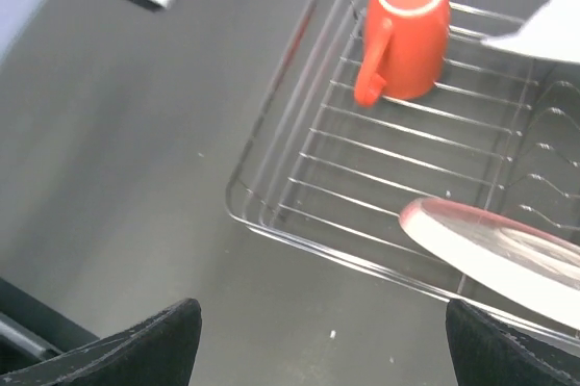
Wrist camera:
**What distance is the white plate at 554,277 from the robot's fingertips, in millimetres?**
About 136 mm straight-line.

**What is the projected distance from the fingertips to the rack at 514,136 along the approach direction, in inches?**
Estimated 11.3 in.

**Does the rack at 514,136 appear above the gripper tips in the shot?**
Yes.

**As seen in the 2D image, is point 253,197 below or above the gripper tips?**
In the 2D image, point 253,197 is above the gripper tips.

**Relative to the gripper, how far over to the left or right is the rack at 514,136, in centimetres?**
19.6 cm right, more or less.

